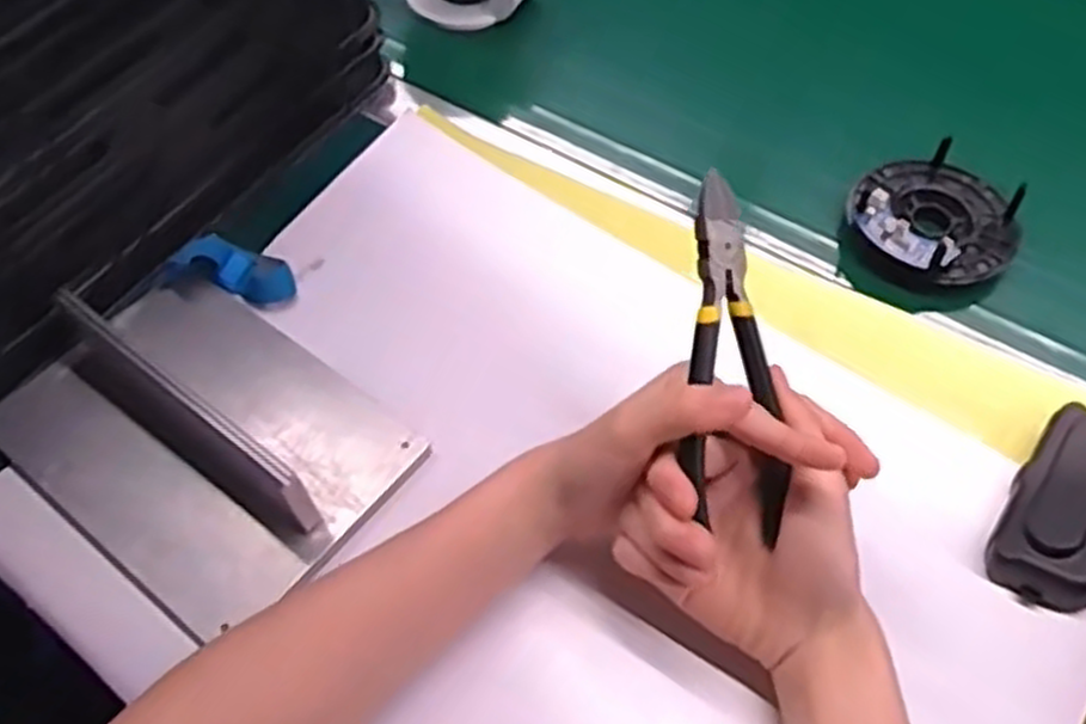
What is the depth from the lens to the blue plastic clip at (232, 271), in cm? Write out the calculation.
Edge pixels: (185, 244), (295, 297)
Real span parallel to the image plane ≈ 7.1 cm
Span in the image = sqrt((295 - 185)^2 + (297 - 244)^2) = 122 px
Focal length ≈ 920 px
Distance = focal length * real span / span in the image = 920 * 7.1 / 122 = 53.5 cm
